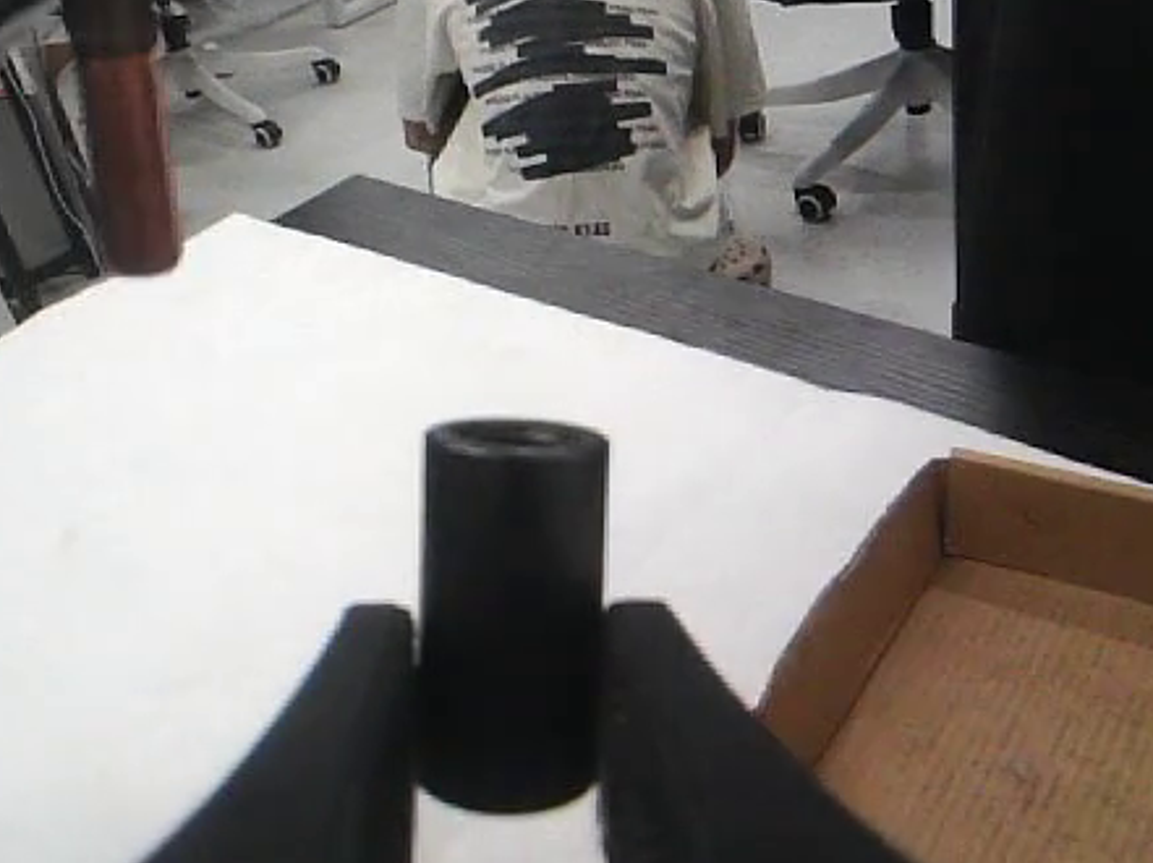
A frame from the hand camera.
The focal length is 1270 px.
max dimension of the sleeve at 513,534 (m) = 0.03
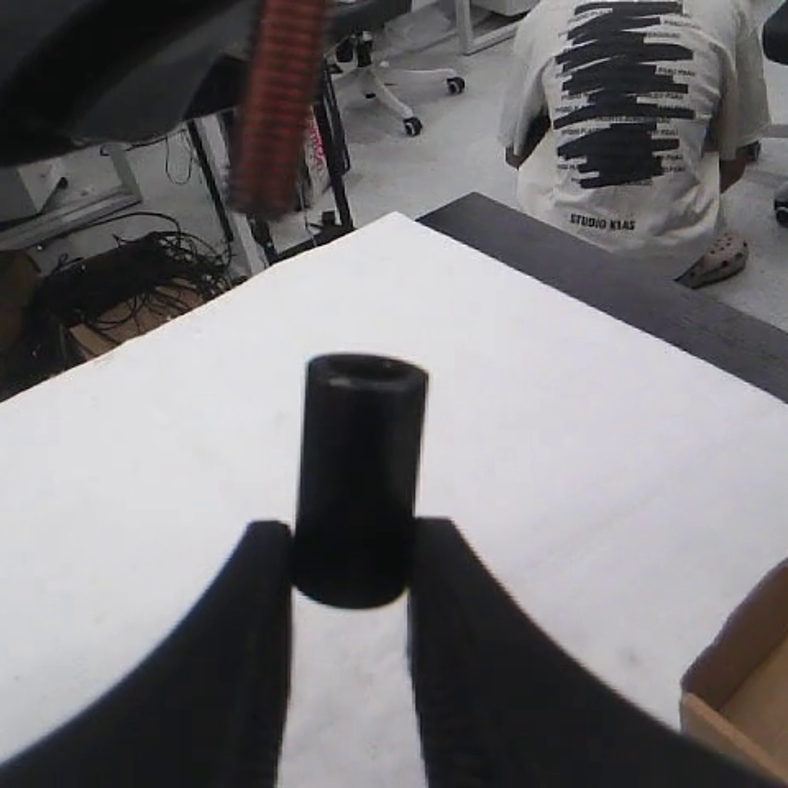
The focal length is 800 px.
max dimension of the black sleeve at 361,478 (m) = 0.04
